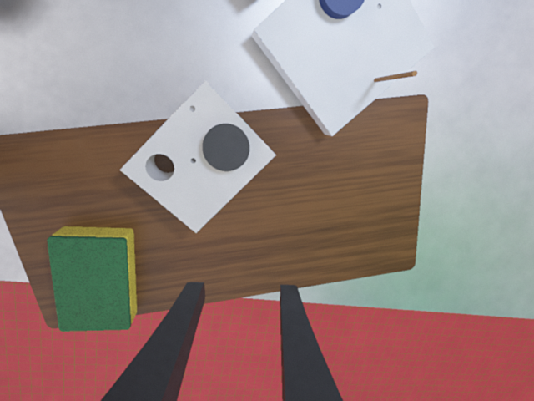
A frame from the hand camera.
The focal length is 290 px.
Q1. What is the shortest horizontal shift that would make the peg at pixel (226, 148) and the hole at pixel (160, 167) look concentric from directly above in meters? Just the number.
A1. 0.07

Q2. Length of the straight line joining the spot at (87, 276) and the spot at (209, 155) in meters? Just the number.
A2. 0.19

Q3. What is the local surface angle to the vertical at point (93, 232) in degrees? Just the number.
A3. 0

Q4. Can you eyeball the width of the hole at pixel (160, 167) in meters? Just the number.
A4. 0.03

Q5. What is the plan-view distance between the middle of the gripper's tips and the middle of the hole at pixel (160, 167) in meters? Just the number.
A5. 0.07

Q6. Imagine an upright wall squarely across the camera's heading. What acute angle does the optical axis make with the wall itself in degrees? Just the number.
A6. 19

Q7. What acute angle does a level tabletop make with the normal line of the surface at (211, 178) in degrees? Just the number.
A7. 90

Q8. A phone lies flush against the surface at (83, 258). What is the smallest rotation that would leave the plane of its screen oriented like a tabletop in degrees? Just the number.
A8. 0

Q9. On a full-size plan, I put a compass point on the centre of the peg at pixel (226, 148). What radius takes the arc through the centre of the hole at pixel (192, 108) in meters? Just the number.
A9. 0.05

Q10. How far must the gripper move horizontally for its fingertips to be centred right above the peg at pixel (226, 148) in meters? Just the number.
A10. 0.03

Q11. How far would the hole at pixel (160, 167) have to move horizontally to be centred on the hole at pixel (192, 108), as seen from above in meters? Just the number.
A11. 0.06

